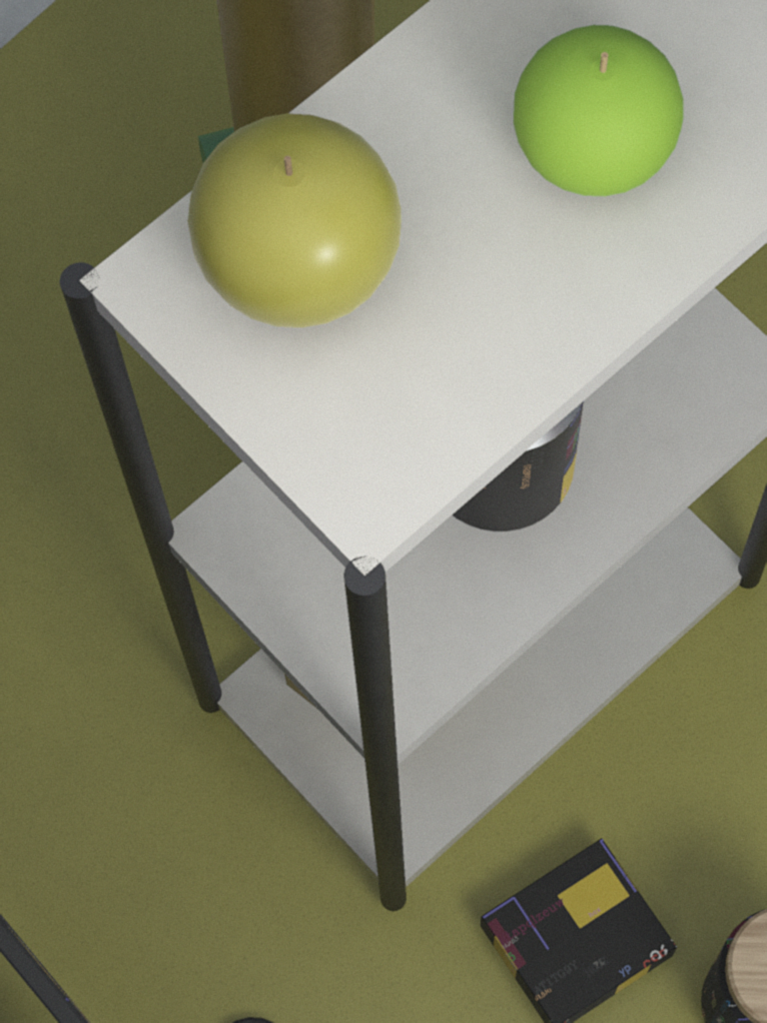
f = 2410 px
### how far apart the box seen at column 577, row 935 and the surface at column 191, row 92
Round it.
~0.6 m

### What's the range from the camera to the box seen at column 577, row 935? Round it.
~1.4 m

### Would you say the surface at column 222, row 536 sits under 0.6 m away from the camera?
No

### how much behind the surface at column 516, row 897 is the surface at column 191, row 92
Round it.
~0.2 m

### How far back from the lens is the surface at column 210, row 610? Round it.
~1.5 m

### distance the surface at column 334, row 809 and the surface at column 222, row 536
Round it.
~0.3 m

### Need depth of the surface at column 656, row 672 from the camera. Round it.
~1.5 m

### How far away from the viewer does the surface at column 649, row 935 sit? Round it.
~1.4 m

